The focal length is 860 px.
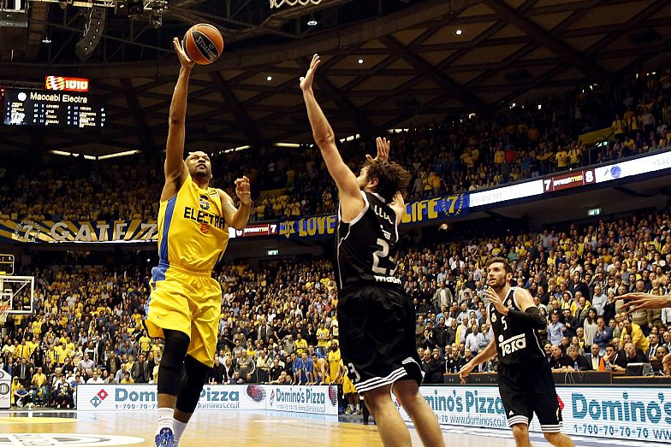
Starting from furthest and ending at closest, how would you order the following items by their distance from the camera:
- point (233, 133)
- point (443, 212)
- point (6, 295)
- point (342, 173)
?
point (233, 133) > point (443, 212) > point (6, 295) > point (342, 173)

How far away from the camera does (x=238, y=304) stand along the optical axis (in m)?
35.2

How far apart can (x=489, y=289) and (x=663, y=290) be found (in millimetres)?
13214

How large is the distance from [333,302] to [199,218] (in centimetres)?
2469

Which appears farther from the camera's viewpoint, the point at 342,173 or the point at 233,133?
the point at 233,133

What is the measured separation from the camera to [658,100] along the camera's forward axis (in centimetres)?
2845

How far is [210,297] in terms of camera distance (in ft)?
19.9

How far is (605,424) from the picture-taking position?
1551 centimetres

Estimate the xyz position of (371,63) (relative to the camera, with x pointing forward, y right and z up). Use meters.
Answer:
(29.85, 1.15, 5.49)

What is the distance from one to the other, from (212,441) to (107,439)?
175 cm

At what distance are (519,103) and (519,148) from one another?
291 centimetres

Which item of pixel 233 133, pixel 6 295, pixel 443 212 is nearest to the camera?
pixel 6 295

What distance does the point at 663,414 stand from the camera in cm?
1423

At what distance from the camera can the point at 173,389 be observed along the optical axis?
573 centimetres

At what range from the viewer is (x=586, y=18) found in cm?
2668

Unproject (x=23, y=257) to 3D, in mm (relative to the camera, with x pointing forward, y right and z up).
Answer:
(38792, -14606, -1617)

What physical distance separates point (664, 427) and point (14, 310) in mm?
18771

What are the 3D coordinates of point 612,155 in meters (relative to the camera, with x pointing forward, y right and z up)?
(27.64, 8.35, 2.07)

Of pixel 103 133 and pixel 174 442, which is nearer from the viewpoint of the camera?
pixel 174 442

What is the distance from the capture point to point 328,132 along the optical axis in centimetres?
514

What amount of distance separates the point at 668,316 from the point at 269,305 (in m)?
16.6

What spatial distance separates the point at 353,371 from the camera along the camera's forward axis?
17.1 ft

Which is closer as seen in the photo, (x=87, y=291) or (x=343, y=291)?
(x=343, y=291)
